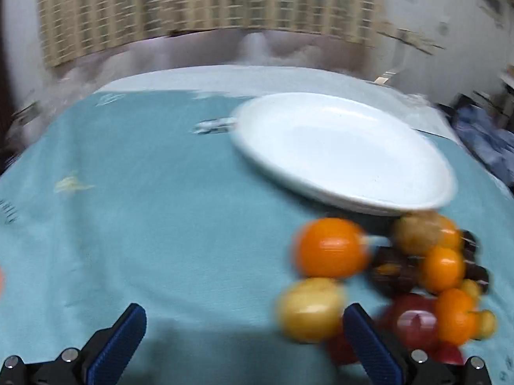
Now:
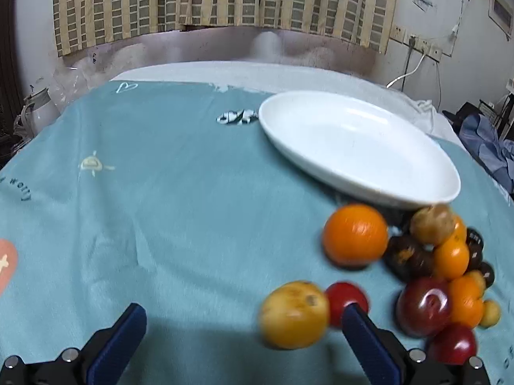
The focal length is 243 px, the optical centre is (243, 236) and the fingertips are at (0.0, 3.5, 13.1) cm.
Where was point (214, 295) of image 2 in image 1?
[183, 314]
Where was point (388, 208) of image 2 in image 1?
[370, 216]
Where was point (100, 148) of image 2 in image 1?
[80, 166]
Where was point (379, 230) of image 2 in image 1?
[359, 242]
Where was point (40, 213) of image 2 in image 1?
[22, 235]
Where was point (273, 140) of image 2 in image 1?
[246, 150]
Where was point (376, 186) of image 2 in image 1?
[356, 194]
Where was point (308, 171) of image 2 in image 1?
[282, 182]
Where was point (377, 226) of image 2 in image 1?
[355, 239]
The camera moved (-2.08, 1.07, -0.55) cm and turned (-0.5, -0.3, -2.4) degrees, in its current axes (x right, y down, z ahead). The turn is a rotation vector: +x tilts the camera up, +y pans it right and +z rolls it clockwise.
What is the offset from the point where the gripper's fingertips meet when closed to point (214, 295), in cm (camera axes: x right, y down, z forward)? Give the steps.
In image 1: (183, 314)
Lens distortion: too large to triangulate
Depth ~ 14.7 cm
Right of the camera = (x - centre x) * depth / focal length = (214 - 243) * 14.7 / 243 = -1.8 cm
Down from the camera = (y - centre y) * depth / focal length = (295 - 236) * 14.7 / 243 = 3.6 cm
Offset = (right, down, depth) - fingertips = (-1.8, 3.6, 14.7) - (0.0, 3.5, 13.1) = (-1.8, 0.1, 1.6) cm
Between the fingers? no
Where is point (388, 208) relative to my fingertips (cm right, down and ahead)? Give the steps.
In image 1: (370, 216)
Lens distortion: too large to triangulate
Depth ~ 20.3 cm
Right of the camera ~ 14.1 cm
Down from the camera ~ -2.7 cm
Offset = (right, down, depth) - fingertips = (14.1, -2.7, 20.3) - (0.0, 3.5, 13.1) = (14.1, -6.2, 7.2) cm
Between the fingers? no
